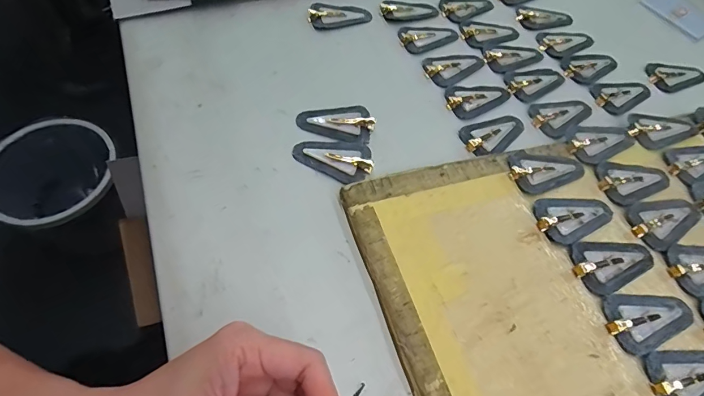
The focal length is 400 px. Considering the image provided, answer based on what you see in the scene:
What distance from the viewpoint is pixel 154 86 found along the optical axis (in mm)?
368

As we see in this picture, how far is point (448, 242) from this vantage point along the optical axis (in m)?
0.310

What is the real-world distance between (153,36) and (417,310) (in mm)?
364

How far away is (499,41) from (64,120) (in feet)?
3.073

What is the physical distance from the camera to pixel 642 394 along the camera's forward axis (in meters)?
0.265

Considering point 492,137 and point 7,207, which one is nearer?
point 492,137

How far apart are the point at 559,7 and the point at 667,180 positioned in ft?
0.860

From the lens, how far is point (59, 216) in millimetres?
815

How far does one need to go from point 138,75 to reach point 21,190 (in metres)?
0.824

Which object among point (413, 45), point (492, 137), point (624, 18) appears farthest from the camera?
point (624, 18)

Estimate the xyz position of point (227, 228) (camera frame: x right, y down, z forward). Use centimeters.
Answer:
(-9.7, 2.4, 31.1)

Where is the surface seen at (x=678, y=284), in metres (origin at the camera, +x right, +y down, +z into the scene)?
(0.252, 0.067, 0.307)

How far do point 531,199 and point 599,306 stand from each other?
0.309 ft

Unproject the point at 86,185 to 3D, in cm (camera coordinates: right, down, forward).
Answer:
(-67.2, -3.1, 100.7)

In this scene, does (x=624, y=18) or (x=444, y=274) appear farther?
(x=624, y=18)

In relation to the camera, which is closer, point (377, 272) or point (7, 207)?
point (377, 272)

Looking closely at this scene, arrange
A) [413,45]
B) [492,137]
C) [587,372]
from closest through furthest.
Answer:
[587,372] < [492,137] < [413,45]

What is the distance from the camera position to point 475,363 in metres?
0.266

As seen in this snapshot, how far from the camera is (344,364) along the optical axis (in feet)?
0.880

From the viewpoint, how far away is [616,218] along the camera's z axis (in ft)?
1.090

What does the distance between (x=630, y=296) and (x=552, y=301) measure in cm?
5.9

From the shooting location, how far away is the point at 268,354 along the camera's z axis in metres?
0.204

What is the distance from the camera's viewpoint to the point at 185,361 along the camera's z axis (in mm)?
204
